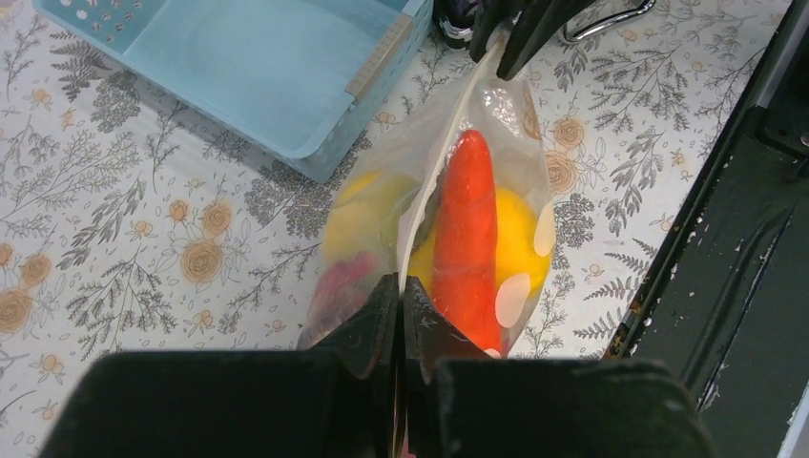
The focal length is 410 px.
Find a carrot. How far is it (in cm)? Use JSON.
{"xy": [465, 290], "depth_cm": 18.1}
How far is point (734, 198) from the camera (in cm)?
34.9
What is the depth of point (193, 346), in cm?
35.4
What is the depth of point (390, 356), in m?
0.084
